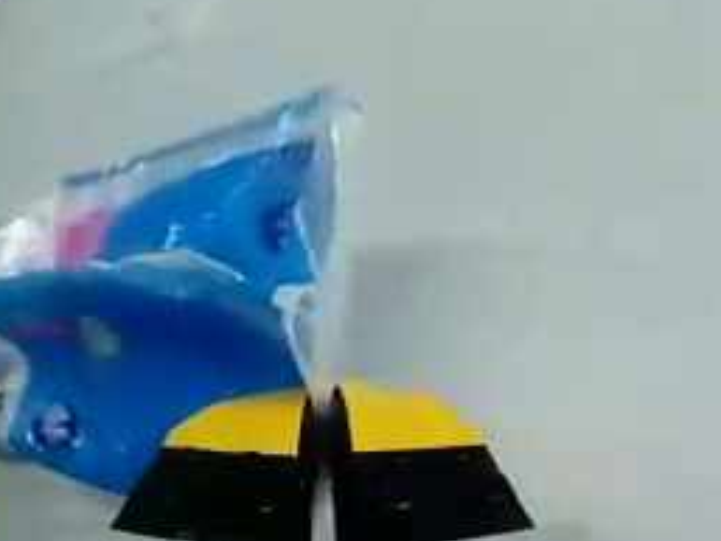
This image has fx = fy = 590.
Input: Give the 3D distance separating the surface at (621,144) and the surface at (251,334). Roughly is fine.
Output: 0.12 m
Input: Depth estimate for the surface at (99,480), please. Roughly is fine.
Output: 0.17 m
Input: In this picture, how far from the camera is the surface at (481,276)? Roughly is fine.
Output: 0.17 m
